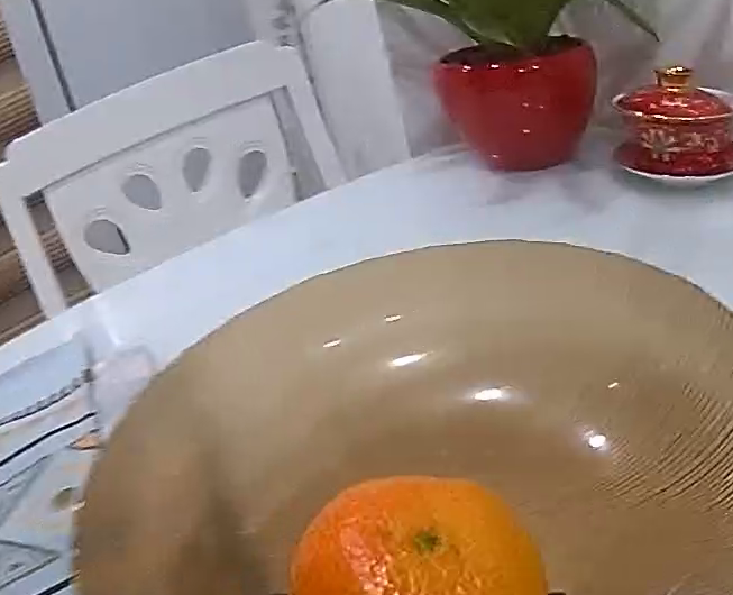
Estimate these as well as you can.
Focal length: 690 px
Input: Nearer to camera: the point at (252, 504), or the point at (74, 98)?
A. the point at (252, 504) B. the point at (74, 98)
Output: A.
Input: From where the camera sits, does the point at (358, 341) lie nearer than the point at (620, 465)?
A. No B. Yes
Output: A.
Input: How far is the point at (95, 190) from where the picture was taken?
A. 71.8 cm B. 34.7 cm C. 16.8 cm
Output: A.
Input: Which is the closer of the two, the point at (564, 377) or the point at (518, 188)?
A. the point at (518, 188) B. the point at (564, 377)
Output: B.
